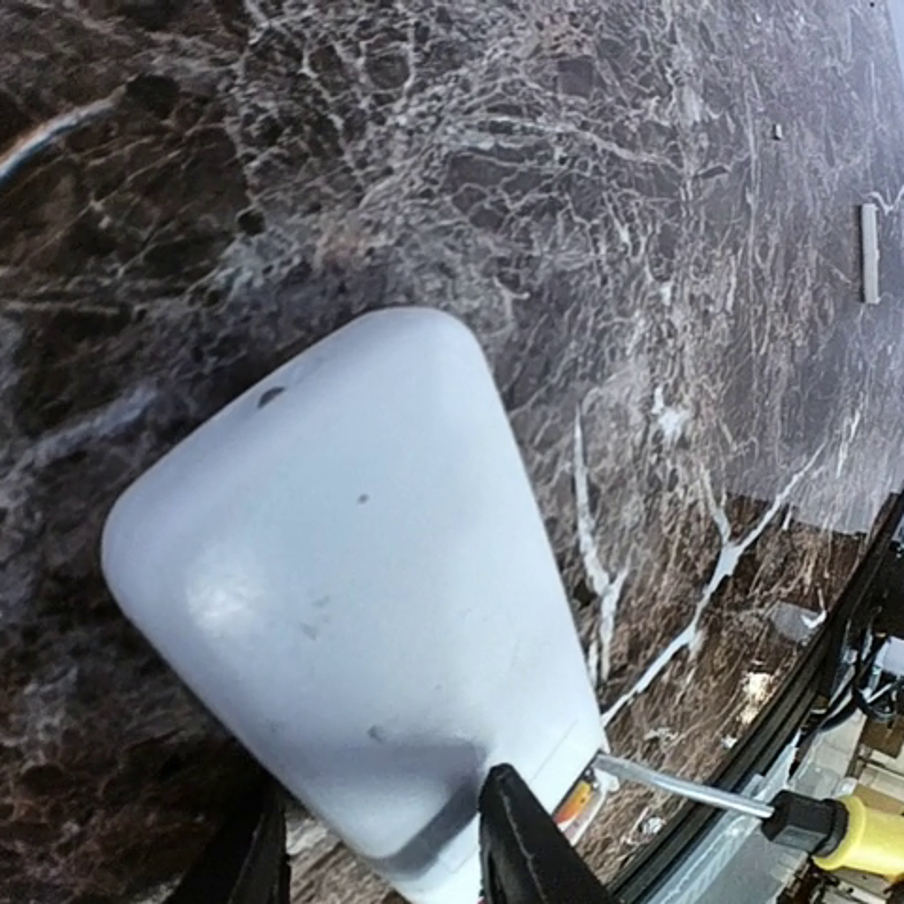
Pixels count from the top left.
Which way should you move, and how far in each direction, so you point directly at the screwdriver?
right by 0.106 meters, down by 0.035 meters
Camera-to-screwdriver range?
~0.103 meters
